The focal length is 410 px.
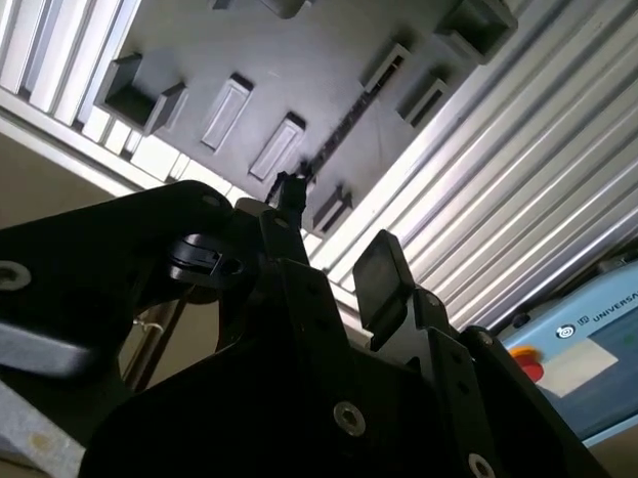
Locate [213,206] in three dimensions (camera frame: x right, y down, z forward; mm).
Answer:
(-27, -8, 105)

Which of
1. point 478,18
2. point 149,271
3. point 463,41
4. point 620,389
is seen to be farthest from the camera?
point 620,389

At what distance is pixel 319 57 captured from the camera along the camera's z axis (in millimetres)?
281

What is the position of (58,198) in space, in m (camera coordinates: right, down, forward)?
(-0.224, -0.035, 0.347)

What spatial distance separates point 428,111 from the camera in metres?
0.279

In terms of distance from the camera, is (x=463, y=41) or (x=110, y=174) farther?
(x=110, y=174)

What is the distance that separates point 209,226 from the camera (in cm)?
9.8

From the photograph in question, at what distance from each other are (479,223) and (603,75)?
5.52 inches

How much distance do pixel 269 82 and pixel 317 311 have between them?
0.802 ft

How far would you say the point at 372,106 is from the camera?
0.297 m

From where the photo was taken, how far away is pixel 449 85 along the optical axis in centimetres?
29.2

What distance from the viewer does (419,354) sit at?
0.095m

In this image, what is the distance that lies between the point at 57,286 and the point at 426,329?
0.078m

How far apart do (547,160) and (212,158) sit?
10.57 inches

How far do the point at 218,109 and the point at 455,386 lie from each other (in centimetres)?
26.5

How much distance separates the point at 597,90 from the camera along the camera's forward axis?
0.297 meters

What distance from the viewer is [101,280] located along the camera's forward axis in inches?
2.78

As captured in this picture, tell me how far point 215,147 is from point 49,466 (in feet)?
0.904

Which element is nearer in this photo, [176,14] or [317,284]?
[317,284]

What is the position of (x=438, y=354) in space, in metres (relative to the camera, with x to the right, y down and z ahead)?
(0.026, 0.025, 0.089)

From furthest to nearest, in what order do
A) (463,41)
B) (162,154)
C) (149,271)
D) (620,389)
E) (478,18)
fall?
(620,389)
(162,154)
(478,18)
(463,41)
(149,271)

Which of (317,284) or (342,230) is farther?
(342,230)

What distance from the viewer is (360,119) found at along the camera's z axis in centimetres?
30.3
